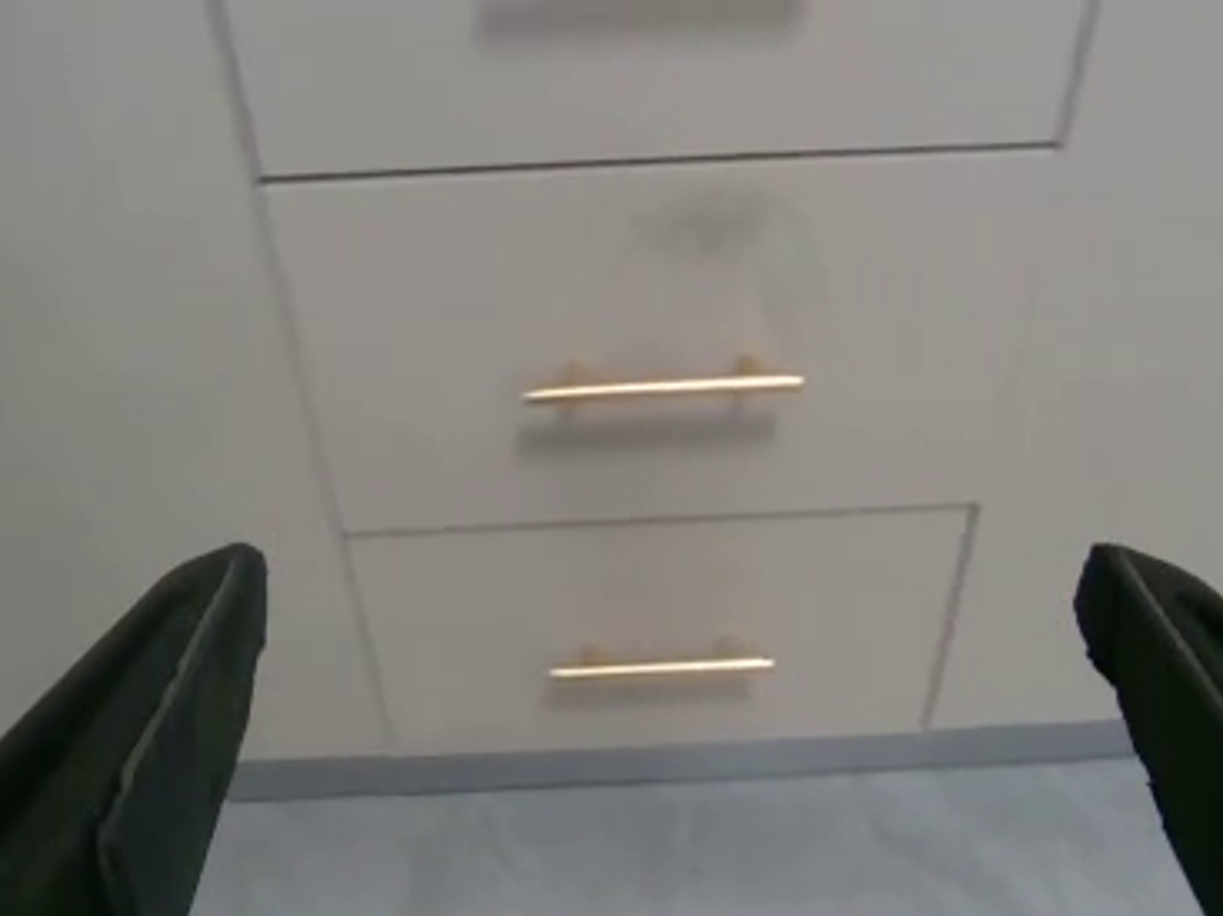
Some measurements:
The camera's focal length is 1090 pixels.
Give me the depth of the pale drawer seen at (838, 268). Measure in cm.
58.2 cm
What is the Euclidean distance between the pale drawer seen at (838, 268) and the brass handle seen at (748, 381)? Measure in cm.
7.8 cm
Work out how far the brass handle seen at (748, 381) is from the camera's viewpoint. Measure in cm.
61.7 cm
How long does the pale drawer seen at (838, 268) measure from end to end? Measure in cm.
40.1 cm
